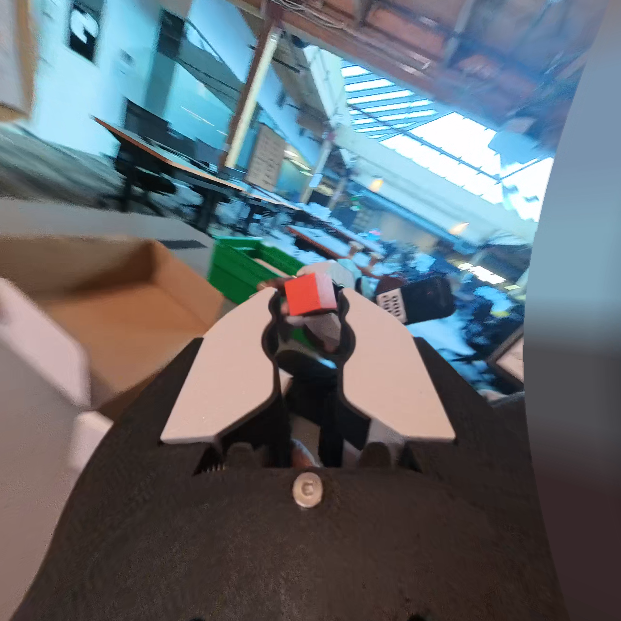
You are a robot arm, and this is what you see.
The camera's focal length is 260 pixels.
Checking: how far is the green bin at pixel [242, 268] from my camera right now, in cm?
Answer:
~49.5 cm.
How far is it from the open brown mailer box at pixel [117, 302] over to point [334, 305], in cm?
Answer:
~24.3 cm.
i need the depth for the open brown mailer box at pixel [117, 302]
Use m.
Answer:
~0.262 m.
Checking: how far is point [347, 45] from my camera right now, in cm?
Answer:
~357.9 cm.
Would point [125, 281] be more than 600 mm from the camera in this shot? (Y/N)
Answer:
N.
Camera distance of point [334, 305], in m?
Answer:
~0.132 m.
